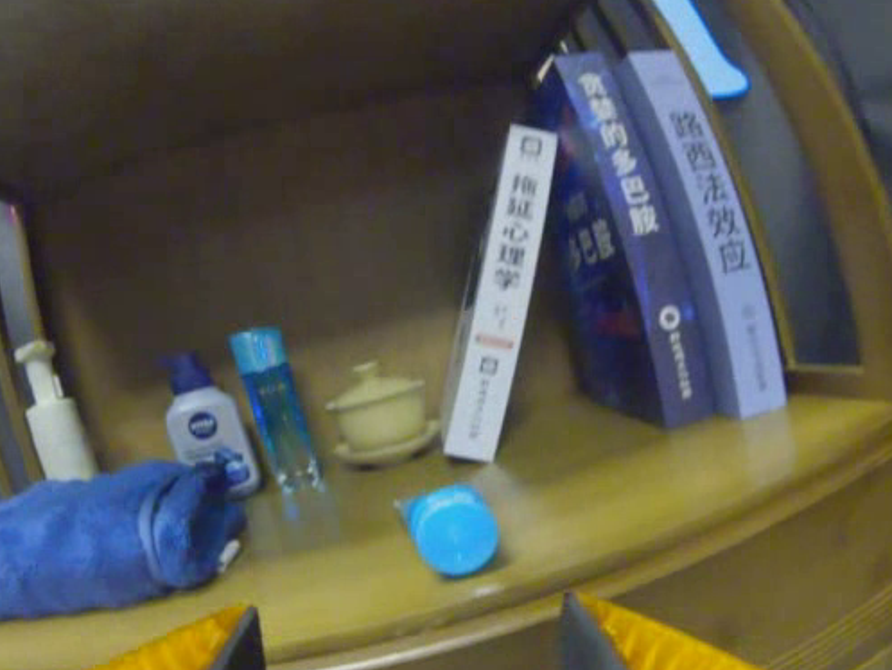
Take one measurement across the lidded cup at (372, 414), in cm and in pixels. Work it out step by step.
True span: about 7.1 cm
Edge pixels: (332, 421), (426, 405)
Apparent span = sqrt((426 - 332)^2 + (421 - 405)^2) = 95 px
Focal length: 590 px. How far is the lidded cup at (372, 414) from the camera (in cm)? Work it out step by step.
Distance from the camera = focal length * true span / apparent span = 590 * 7.1 / 95 = 44.1 cm
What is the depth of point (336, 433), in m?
0.52
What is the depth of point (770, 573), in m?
0.19
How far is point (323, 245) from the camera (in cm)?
51.7
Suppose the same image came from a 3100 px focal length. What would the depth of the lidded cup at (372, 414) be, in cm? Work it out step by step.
Distance from the camera = focal length * true span / apparent span = 3100 * 7.1 / 95 = 231.7 cm
